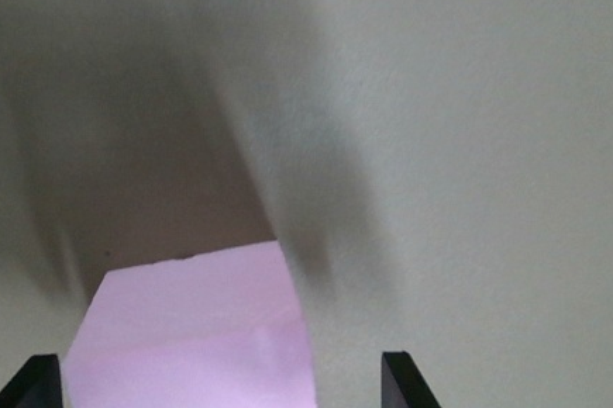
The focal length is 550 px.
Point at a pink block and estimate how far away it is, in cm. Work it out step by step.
Position in the image: (190, 379)
Endpoints: (72, 400), (311, 368)
Size in pixels = √((311 - 72)² + (400 - 368)²) = 241 px
Real size ≈ 6.0 cm
Distance = focal length × real size / size in pixels = 550 × 6.0 / 241 = 13.7 cm
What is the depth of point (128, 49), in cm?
17.6
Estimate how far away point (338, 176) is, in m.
0.190
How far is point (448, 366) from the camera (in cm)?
20.9
